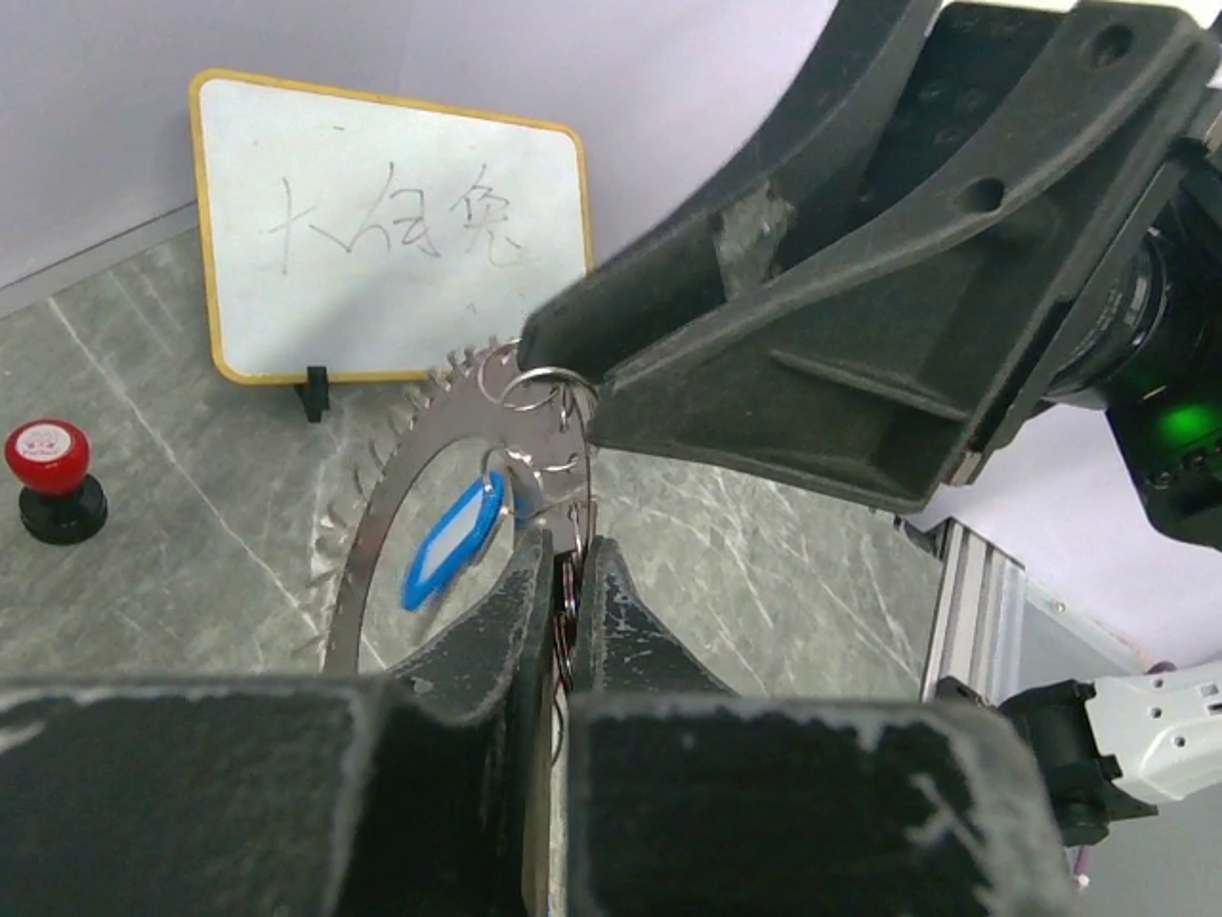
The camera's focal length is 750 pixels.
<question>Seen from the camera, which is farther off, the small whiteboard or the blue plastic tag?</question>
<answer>the small whiteboard</answer>
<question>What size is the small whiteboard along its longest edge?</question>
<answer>around 29.9 cm</answer>
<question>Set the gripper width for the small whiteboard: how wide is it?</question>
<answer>around 21.1 cm</answer>
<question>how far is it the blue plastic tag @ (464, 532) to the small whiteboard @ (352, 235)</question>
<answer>around 42.6 cm</answer>
